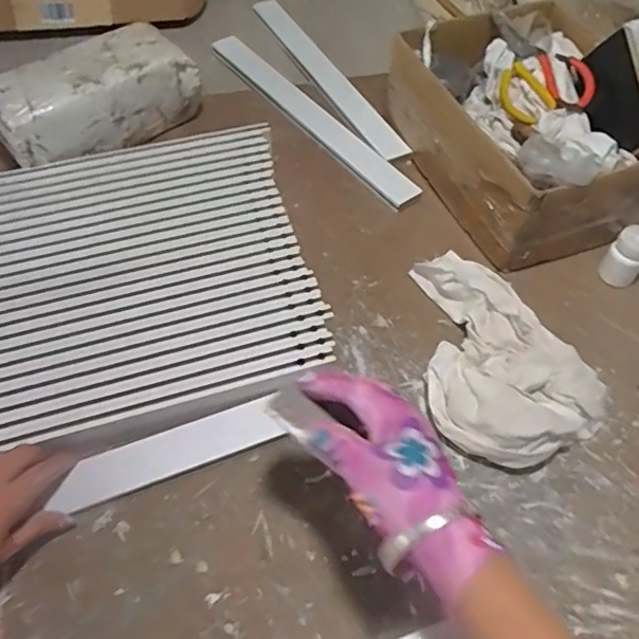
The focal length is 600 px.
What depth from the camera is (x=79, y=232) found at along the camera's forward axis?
647 mm

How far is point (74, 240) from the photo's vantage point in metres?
0.636

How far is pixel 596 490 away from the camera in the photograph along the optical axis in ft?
1.726

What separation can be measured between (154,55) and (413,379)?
52.0 centimetres

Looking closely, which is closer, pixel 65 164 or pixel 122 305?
pixel 122 305

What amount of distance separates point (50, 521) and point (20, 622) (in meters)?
0.072

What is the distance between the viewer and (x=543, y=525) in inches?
20.08

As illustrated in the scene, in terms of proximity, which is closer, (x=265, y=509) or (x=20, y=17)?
(x=265, y=509)

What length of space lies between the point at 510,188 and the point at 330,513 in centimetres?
36.5

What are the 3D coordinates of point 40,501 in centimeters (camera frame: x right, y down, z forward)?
(-22.3, 14.5, 49.1)

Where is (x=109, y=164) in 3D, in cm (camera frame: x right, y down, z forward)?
(-26.3, -19.5, 74.2)

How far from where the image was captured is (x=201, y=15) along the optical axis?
980 millimetres

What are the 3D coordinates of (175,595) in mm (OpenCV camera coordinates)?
(-112, 213, 481)

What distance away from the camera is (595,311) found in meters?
0.644

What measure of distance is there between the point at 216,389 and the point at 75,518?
0.153m

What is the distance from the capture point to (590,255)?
689mm

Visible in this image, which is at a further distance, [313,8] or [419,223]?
[313,8]

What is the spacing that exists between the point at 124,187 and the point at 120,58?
0.608 ft

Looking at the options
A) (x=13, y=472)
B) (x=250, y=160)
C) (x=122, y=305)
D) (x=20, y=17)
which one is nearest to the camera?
(x=13, y=472)

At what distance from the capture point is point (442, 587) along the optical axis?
32.0 cm

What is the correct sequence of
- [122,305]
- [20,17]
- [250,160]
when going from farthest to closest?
1. [20,17]
2. [250,160]
3. [122,305]

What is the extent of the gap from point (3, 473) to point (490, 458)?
0.401m

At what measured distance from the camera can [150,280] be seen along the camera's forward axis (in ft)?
2.012
